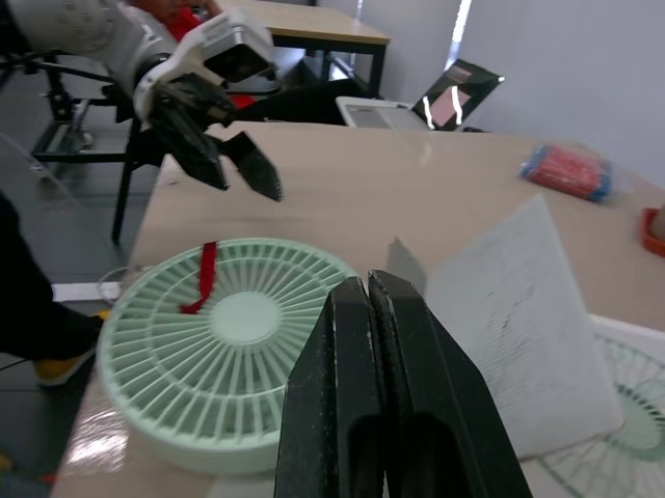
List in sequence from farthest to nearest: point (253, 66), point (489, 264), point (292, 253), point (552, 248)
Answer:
point (253, 66) → point (292, 253) → point (489, 264) → point (552, 248)

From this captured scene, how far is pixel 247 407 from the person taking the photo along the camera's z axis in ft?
0.568

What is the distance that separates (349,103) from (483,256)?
101.1cm

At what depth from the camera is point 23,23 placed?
0.281m

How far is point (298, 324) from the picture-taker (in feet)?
0.704

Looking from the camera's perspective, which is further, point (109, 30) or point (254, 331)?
point (109, 30)

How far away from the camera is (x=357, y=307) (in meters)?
0.074

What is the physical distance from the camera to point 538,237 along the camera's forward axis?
17.7 centimetres

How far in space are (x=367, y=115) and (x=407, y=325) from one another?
1.069 metres

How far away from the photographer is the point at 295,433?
0.200 ft

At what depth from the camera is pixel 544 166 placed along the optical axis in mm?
607

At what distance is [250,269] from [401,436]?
19.3 cm

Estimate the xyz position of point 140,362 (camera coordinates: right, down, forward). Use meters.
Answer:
(-0.089, 0.052, 0.186)

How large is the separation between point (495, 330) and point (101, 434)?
22.7 cm

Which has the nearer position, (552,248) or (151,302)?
(552,248)

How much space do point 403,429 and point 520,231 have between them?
156 millimetres

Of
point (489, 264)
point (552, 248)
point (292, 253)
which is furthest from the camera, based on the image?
point (292, 253)

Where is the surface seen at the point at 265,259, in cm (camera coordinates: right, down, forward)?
(-4.2, 0.7, 25.1)

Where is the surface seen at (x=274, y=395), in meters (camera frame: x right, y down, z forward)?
(-0.026, 0.064, 0.179)

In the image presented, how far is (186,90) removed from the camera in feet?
0.972

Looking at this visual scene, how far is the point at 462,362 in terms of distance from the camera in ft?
0.224

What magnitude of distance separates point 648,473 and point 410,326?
0.529 ft
